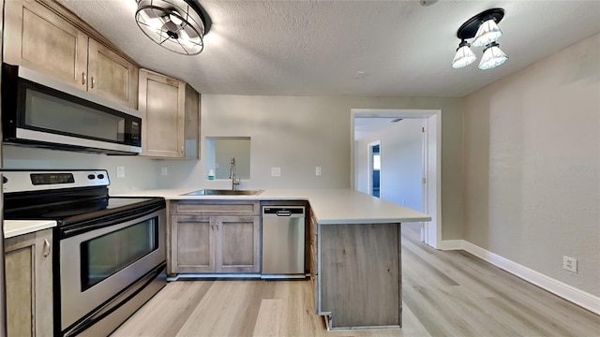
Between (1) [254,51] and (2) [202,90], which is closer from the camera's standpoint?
(1) [254,51]

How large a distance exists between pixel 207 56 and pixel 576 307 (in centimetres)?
368

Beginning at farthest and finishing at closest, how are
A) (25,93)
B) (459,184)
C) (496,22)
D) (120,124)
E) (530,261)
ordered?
(459,184) → (530,261) → (120,124) → (496,22) → (25,93)

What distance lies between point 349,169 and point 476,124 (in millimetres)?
1693

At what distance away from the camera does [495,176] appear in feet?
8.54

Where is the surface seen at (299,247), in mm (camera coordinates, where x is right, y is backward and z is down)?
(-5, -2258, 786)

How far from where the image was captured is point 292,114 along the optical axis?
9.91 ft

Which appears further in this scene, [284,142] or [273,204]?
[284,142]

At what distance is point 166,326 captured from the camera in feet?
5.30

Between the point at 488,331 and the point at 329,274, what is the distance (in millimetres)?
1158

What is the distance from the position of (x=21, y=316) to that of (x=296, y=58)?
231 centimetres

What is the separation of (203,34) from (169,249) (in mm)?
1969

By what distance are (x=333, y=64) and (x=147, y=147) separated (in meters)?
1.98

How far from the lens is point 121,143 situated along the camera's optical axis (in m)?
1.86

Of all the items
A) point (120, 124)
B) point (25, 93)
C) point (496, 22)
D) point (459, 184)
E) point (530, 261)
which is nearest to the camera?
point (25, 93)

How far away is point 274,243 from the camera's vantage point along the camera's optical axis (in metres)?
2.27

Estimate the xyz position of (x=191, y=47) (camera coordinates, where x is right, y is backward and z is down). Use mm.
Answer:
(-836, -1757, -938)

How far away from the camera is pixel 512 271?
93.8 inches

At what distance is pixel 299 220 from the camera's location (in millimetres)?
2254

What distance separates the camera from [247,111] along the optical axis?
2.99 metres

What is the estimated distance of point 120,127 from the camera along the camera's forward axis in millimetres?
1863

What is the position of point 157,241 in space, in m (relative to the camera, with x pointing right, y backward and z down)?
(-1.31, -2.09, 0.68)

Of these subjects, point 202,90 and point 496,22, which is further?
point 202,90
